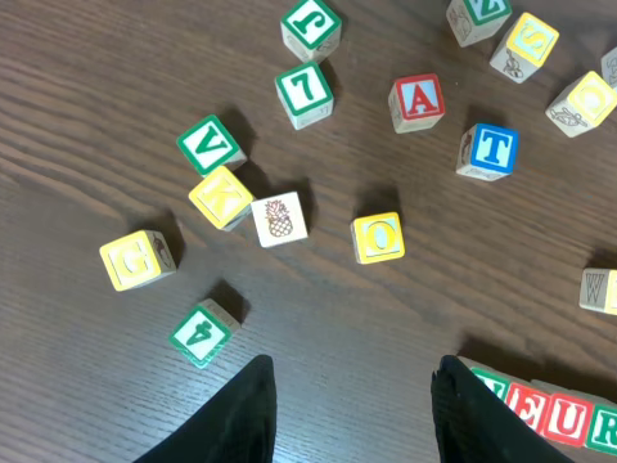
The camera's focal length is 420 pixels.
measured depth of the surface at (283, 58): 30.7 centimetres
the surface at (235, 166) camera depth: 29.7 centimetres
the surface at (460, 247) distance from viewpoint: 29.7 centimetres
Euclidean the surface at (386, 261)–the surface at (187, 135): 15.8 centimetres
